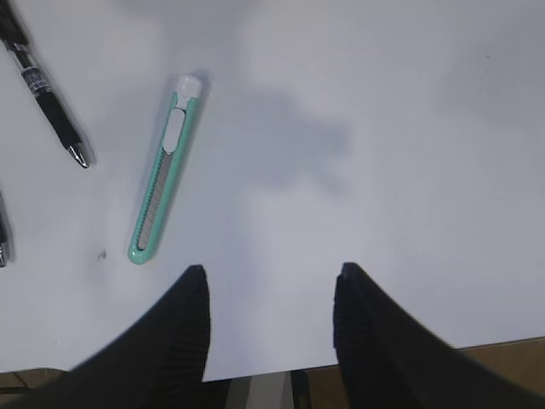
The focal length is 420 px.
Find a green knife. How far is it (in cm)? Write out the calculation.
Location: (167, 170)
Opposite edges: (138, 263), (192, 77)
Size in the image = √((192 - 138)² + (263 - 77)²) = 194 px
True size ≈ 12.7 cm
Depth = focal length · true size / size in the image = 420 · 12.7 / 194 = 27.5 cm
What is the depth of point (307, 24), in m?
0.272
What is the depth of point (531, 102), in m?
0.269
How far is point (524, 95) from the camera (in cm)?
26.9
